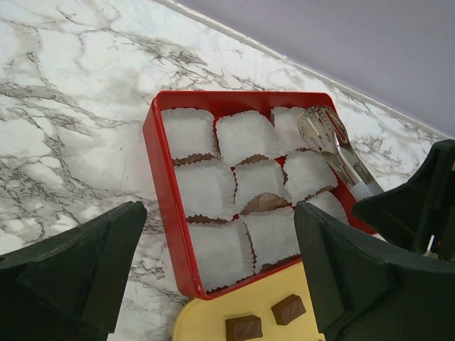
Suppose you drive the end effector forward by 10 cm. Would you still come up short of the red box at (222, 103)?
Yes

What's the fingertip-to-target distance if the target is the yellow tray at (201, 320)?
18.0 cm

For this frame, decide whether the end effector is aligned with the red box to within 4 cm.
No

